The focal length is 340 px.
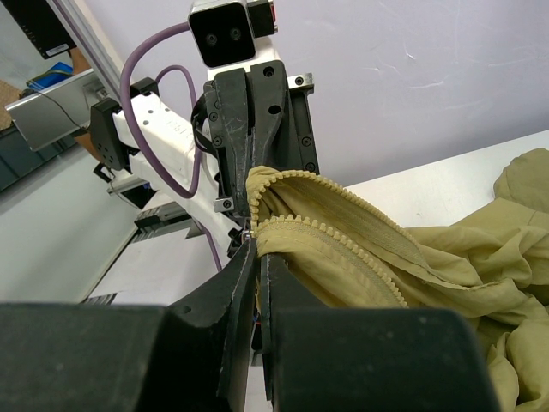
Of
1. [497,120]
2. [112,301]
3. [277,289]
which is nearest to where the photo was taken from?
[277,289]

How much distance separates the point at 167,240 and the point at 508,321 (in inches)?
31.08

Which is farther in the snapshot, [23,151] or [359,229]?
[23,151]

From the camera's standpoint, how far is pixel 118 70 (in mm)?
672

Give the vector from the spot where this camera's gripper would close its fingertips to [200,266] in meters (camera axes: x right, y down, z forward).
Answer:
(-0.157, 0.105, 0.587)

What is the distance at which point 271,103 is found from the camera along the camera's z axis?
8.40 inches

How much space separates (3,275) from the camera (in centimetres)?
197.0

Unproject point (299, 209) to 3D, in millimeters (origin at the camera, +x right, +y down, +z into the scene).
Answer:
(12, -1, 161)

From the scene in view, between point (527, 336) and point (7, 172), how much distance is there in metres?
2.701

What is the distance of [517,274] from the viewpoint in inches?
12.43

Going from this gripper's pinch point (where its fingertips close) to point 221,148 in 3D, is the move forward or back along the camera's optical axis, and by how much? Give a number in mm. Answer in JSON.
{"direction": "forward", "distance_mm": 88}

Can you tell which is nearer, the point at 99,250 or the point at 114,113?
the point at 114,113

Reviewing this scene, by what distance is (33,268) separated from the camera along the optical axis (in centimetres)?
212.6

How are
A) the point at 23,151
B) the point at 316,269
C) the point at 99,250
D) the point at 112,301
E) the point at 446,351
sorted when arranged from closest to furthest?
the point at 446,351 < the point at 316,269 < the point at 112,301 < the point at 23,151 < the point at 99,250

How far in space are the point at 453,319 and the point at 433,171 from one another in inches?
26.95

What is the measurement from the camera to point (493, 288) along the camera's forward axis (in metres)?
0.283

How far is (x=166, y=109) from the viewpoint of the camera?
42.9 cm

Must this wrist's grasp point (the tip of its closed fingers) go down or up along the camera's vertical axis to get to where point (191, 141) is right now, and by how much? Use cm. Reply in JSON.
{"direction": "up", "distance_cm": 9.9}

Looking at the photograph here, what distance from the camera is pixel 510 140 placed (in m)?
0.655

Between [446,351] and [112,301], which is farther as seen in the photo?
[112,301]

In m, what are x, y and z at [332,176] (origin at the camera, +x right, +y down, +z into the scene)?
(0.132, -0.079, 0.771)

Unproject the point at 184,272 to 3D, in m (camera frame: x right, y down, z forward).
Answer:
(-0.199, 0.136, 0.743)

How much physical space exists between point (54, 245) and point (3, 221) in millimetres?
340

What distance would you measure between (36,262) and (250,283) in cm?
258.6

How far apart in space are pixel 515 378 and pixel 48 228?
8.757 feet

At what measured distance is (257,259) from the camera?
0.122 meters

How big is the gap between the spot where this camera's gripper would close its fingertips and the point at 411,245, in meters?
0.083
